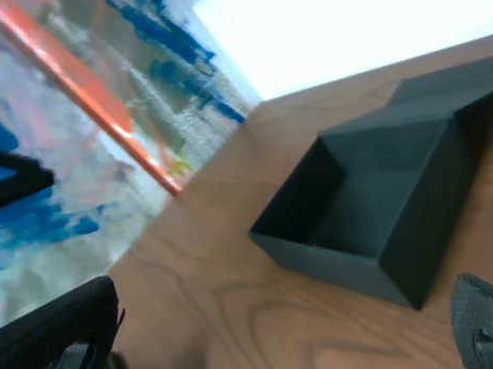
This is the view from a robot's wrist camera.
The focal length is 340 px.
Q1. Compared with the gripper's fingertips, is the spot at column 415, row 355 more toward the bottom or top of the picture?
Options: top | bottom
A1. bottom

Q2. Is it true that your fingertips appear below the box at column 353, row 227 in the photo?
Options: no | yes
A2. yes

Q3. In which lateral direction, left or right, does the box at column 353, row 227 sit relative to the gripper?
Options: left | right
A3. right

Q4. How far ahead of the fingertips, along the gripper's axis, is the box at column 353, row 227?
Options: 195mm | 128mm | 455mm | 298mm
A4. 298mm

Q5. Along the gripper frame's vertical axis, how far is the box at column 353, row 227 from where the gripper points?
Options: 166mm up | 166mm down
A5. 166mm down

